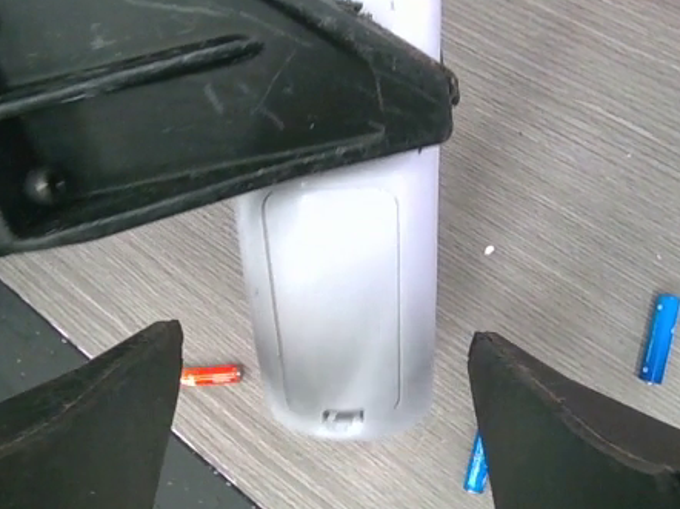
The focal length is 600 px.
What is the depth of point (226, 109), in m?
0.10
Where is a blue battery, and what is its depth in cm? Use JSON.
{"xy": [668, 303], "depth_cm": 28.5}
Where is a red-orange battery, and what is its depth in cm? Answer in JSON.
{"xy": [194, 375], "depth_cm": 34.5}
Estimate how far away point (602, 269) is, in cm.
30.1
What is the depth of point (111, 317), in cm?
37.2
